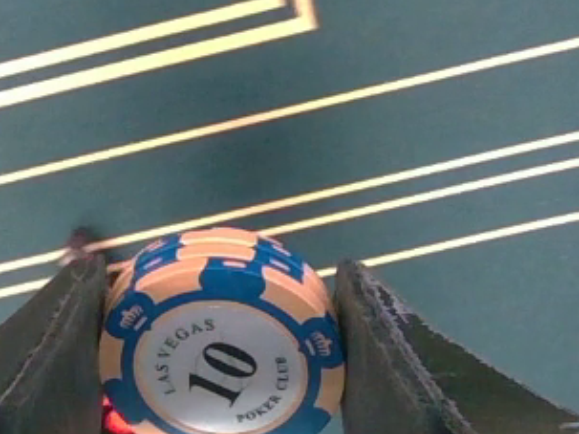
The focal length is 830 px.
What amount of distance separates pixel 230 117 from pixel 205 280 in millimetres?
59

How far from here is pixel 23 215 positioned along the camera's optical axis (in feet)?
0.594

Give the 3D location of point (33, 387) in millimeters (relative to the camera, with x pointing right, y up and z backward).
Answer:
(-26, -17, -83)

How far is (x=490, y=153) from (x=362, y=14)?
0.042 metres

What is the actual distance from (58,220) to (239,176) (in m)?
0.042

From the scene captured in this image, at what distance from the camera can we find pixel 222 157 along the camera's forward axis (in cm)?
17.9

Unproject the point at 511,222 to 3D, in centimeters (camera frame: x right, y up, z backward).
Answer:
(4.9, -0.1, -19.1)

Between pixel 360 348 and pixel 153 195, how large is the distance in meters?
0.078

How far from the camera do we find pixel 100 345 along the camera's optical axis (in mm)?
127

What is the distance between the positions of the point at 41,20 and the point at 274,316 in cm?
8.3

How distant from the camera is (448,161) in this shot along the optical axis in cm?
18.3

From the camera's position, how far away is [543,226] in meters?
0.191

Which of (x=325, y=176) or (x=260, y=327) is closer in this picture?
(x=260, y=327)

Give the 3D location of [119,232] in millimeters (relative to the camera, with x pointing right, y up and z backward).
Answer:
(-38, -3, -184)

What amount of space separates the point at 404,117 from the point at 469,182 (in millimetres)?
21

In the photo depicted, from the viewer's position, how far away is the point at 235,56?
17.0 centimetres

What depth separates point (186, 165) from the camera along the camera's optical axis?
0.588 ft

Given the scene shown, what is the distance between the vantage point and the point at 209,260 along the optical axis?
126 millimetres

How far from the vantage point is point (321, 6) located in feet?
0.549

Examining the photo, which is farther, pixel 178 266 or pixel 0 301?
pixel 0 301
